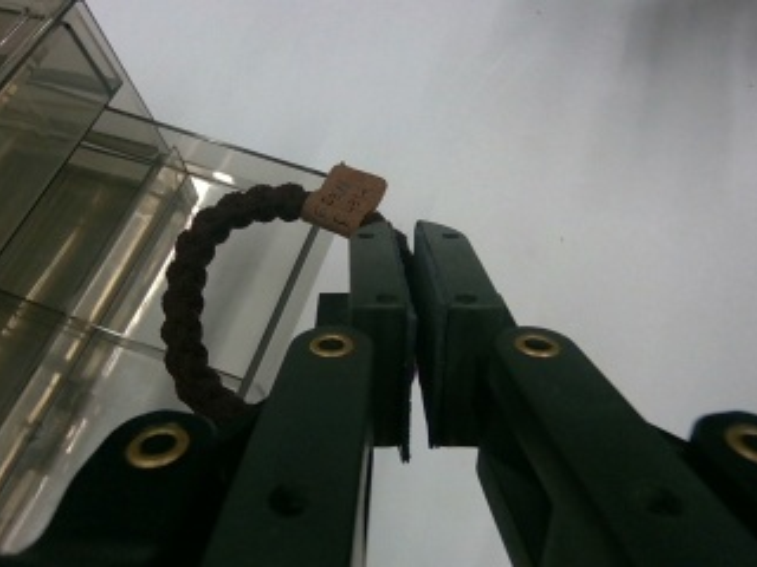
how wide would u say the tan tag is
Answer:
Approximately 0.4 inches.
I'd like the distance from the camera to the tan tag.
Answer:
Approximately 4.0 inches.
